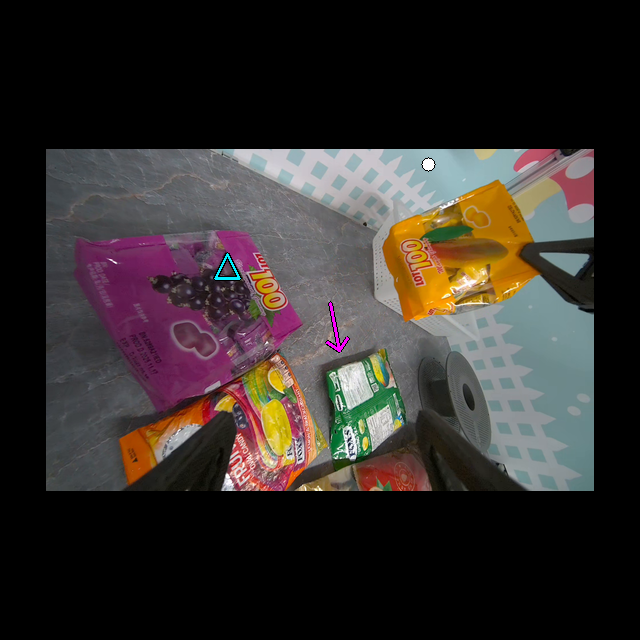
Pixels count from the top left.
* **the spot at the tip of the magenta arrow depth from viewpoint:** 340 mm.
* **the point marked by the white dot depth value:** 471 mm.
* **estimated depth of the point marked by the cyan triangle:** 206 mm.
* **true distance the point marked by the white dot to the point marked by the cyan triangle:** 539 mm.
